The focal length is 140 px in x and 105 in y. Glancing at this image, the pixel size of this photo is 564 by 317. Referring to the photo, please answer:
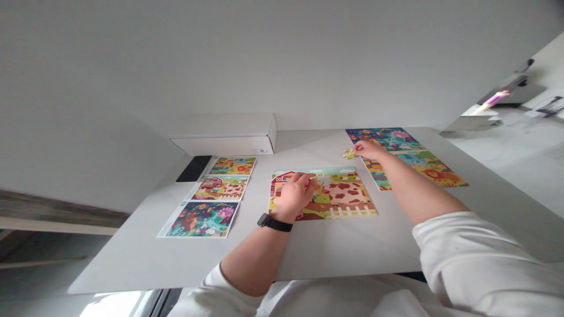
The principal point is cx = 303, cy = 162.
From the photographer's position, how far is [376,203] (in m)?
0.431

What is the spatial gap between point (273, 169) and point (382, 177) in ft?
1.339

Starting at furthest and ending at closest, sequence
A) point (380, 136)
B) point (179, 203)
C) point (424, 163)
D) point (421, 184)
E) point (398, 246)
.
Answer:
point (380, 136)
point (424, 163)
point (179, 203)
point (398, 246)
point (421, 184)

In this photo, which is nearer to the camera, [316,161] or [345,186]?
[345,186]

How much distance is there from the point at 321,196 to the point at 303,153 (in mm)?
261

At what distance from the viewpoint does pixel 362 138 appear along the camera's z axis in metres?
0.693

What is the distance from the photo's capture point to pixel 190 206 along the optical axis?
428 millimetres

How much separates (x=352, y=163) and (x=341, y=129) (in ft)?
1.025

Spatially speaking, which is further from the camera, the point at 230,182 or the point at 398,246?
the point at 230,182

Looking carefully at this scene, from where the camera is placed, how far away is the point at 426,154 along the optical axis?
1.987 ft

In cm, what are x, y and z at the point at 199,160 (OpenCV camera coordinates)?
(-42.3, -1.1, 56.6)

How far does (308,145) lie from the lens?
2.118 ft

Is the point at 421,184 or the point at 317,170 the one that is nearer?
the point at 421,184

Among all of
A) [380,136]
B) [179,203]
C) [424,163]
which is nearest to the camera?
[179,203]

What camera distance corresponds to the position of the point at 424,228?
0.891 ft

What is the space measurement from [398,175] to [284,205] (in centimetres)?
31.0

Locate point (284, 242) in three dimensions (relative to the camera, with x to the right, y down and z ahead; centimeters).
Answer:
(-4.1, 23.9, 31.2)

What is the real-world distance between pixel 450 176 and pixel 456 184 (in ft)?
0.135

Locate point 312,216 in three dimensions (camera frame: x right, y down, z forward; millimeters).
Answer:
(27, 205, 401)

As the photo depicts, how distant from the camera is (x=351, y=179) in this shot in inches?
19.69

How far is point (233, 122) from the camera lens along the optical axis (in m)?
0.664

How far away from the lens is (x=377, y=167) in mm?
544

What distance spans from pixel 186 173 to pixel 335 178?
0.553 m
